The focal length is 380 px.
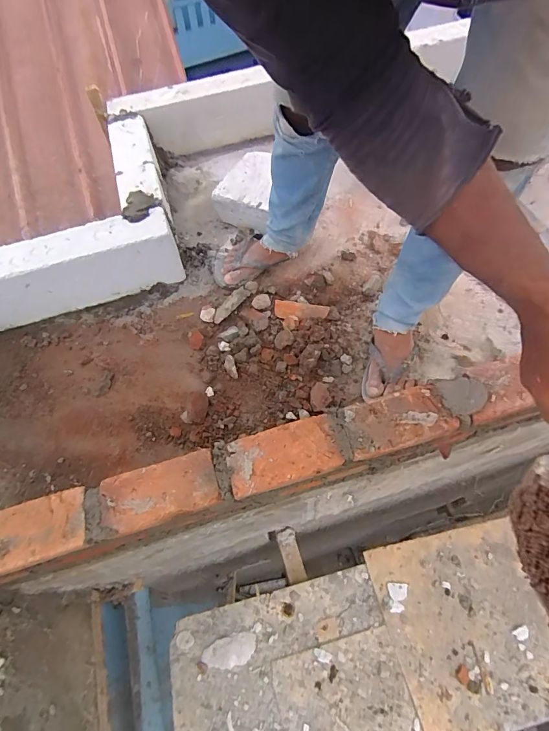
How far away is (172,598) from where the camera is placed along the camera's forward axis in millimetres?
1892

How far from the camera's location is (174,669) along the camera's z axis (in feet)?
3.201

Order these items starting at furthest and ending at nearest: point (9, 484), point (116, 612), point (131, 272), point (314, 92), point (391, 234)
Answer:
point (116, 612) > point (391, 234) > point (131, 272) > point (9, 484) > point (314, 92)

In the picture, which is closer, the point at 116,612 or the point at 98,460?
the point at 98,460

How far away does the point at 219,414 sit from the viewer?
807 mm

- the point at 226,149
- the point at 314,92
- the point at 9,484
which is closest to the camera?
the point at 314,92

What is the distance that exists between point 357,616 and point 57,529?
80.1 centimetres

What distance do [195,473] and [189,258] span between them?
1.989ft

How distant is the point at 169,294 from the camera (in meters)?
0.961

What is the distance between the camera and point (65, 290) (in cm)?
87.3

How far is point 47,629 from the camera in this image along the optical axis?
803mm

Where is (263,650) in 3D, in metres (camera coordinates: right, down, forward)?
(-0.029, 0.732, 0.985)

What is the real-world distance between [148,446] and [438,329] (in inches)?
26.86

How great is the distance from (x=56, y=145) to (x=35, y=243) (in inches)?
37.62

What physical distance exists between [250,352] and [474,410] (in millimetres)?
457

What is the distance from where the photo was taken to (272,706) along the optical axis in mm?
933

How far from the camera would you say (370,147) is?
300 mm

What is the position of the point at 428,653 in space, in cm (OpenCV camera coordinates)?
(38.6, 72.1, 96.0)

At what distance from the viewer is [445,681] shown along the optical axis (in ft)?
3.060

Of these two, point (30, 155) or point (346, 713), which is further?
point (30, 155)

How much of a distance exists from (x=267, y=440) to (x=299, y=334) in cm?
30.1

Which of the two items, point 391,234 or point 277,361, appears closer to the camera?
point 277,361

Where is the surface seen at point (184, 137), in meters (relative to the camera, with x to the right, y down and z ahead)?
(-0.275, -0.694, 1.168)
